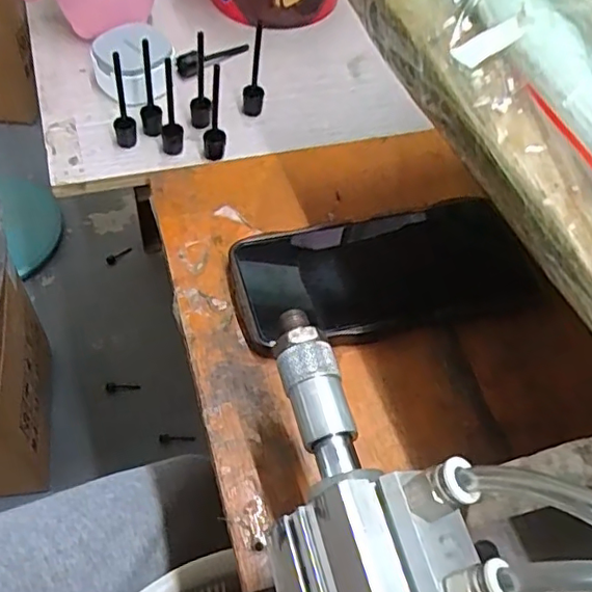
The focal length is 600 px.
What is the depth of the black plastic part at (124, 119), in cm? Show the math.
Edge pixels: (116, 51), (127, 149)
Physical span ≈ 6.5 cm
Span in pixels = sqrt((127 - 116)^2 + (149 - 51)^2) = 99 px
Distance = focal length * physical span / span in pixels = 600 * 6.5 / 99 = 39.4 cm
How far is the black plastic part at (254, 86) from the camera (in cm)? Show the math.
Edge pixels: (257, 24), (251, 117)
Physical span ≈ 6.3 cm
Span in pixels = sqrt((257 - 251)^2 + (117 - 24)^2) = 93 px
Distance = focal length * physical span / span in pixels = 600 * 6.3 / 93 = 40.6 cm
